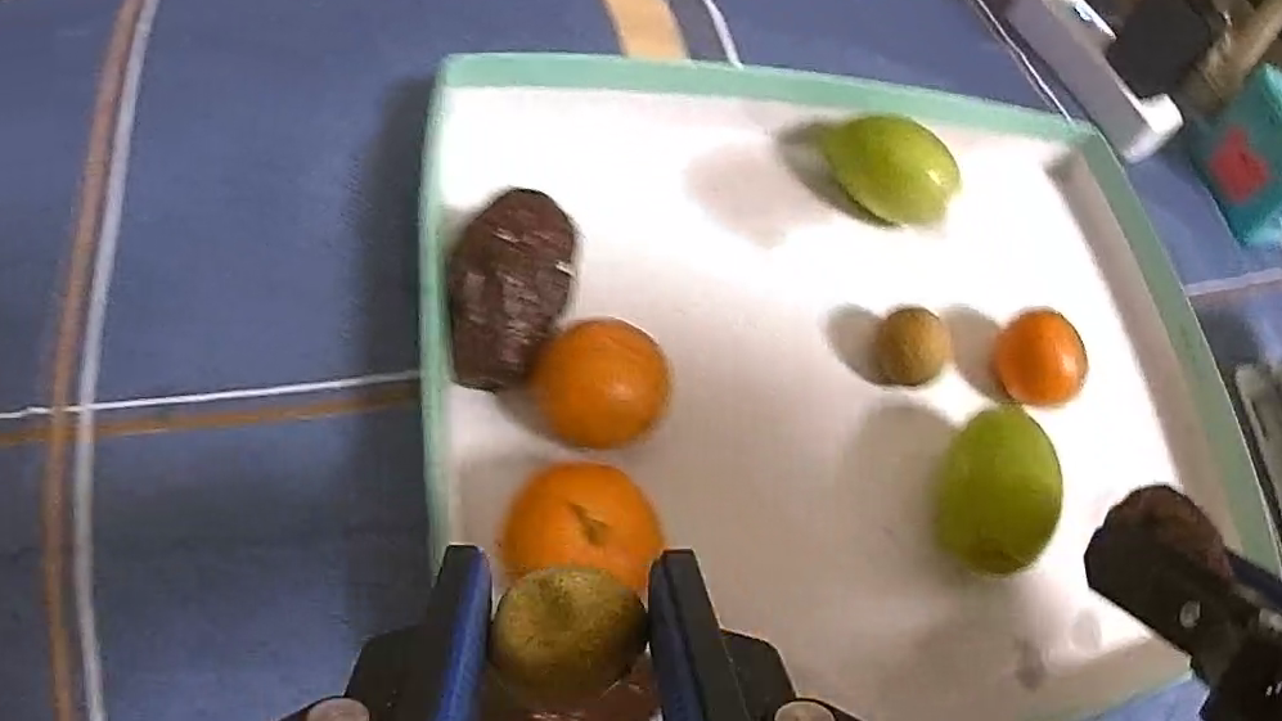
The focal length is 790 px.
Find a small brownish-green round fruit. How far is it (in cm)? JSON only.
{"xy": [914, 346], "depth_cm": 22.6}
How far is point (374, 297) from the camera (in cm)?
23.4
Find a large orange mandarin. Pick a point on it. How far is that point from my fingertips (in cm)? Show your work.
Where the fingertips would meet: pixel (556, 565), depth ≈ 13.1 cm
Large orange mandarin: pixel (579, 509), depth ≈ 17.5 cm
Ahead = object depth − fingertip depth = 17.5 − 13.1 = 4.4 cm
Right of the fingertips ≈ 0.5 cm
Down from the fingertips ≈ -0.1 cm
Straight-line distance = √(ahead² + right² + down²) = √(4.4² + 0.5² + (-0.1)²) = 4.4 cm
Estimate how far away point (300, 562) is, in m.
0.193
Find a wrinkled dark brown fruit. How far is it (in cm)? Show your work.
Pixel: (514, 260)
Edges: (498, 389), (518, 189)
Size in pixels = √((518 − 498)² + (389 − 189)²) = 201 px
True size ≈ 5.6 cm
Depth = focal length × true size ÷ size in pixels = 790 × 5.6 ÷ 201 = 22.0 cm
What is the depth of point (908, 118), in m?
0.283
